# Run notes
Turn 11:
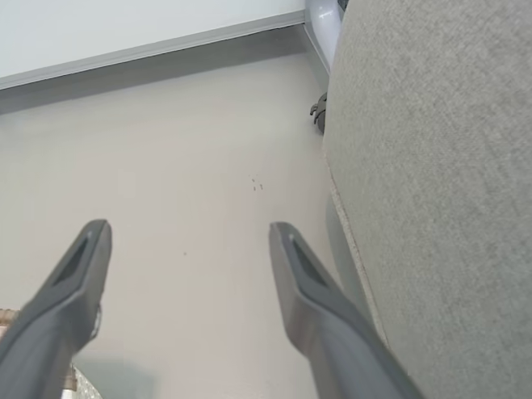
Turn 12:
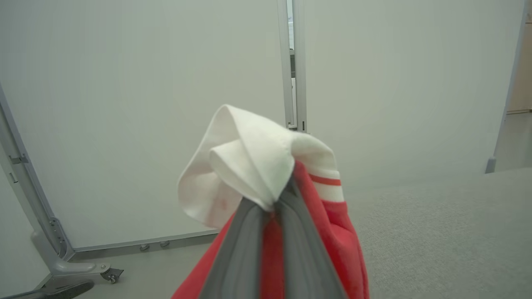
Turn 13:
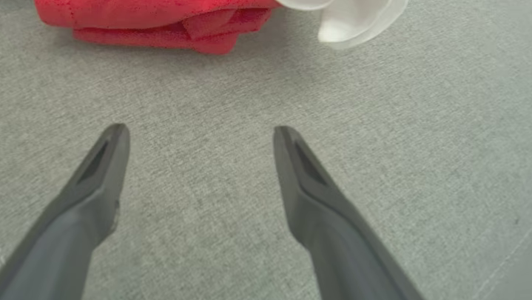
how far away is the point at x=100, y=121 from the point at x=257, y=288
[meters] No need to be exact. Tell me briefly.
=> Somewhere around 0.09 m.
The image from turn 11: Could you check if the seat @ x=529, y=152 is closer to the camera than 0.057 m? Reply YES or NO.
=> NO
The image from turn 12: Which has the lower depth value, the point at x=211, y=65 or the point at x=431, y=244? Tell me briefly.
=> The point at x=431, y=244 is closest.
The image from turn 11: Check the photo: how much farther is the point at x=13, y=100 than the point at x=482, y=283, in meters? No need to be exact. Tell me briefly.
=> The gap is 0.49 m.
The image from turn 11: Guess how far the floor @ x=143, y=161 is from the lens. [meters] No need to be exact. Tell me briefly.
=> 0.54 m or so.
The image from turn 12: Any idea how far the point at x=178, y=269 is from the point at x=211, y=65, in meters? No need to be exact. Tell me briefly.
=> Somewhere around 0.77 m.
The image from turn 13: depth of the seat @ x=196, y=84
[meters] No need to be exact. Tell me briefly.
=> About 0.17 m.
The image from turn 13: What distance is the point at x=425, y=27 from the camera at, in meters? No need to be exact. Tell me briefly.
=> The depth is 0.26 m.
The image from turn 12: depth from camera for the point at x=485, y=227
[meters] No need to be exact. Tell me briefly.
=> Close to 0.33 m.
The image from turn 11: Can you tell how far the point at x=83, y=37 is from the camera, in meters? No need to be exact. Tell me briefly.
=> Roughly 0.54 m.
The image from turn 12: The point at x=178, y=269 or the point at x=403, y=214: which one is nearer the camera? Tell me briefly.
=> The point at x=403, y=214 is closer to the camera.
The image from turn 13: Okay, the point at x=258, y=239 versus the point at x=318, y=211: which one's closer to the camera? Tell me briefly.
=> The point at x=318, y=211 is closer.
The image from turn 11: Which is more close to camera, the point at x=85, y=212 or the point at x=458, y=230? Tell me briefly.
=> The point at x=458, y=230 is closer to the camera.
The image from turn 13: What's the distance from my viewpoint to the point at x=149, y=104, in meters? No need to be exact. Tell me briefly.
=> 0.16 m from the camera.
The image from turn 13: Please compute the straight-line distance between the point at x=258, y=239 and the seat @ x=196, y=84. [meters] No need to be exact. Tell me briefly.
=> ~0.07 m
